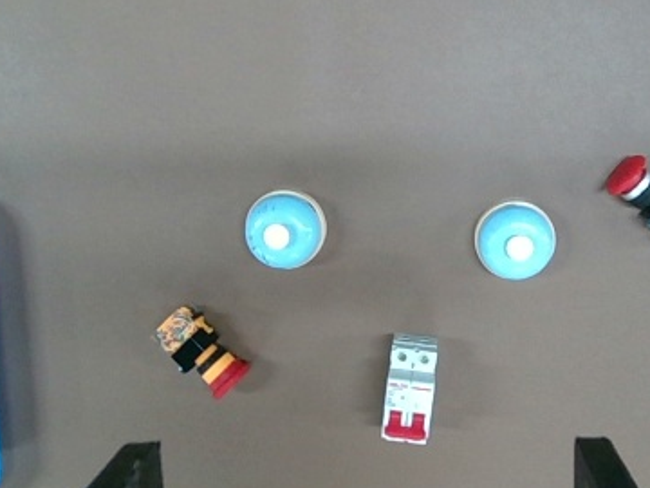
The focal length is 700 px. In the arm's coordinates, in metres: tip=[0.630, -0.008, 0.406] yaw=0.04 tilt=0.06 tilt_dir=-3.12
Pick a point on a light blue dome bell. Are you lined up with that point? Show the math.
Light blue dome bell: at (284, 221)
Spot straight below the gripper: (423, 213)
Gap right in the image ≈ -0.106 m
Gap up in the image ≈ 0.000 m
Image right, in the arm's axes = (cos(yaw), sin(yaw)) = (cos(0.04), sin(0.04)) = (0.999, 0.040)
Image up, in the arm's axes = (-sin(yaw), cos(yaw)) = (-0.040, 0.999)
Move = gap right · image right + gap up · image up = -0.106 · (0.999, 0.040) + 0.000 · (-0.040, 0.999) = (-0.106, -0.004) m
Goal = tip + move = (0.630, -0.008) + (-0.106, -0.004) = (0.524, -0.012) m
Distance to move = √((-0.106)² + (-0.004)²) = 0.106 m
Lined up (within 0.02 m)? 0.106 ≥ 0.02, so no
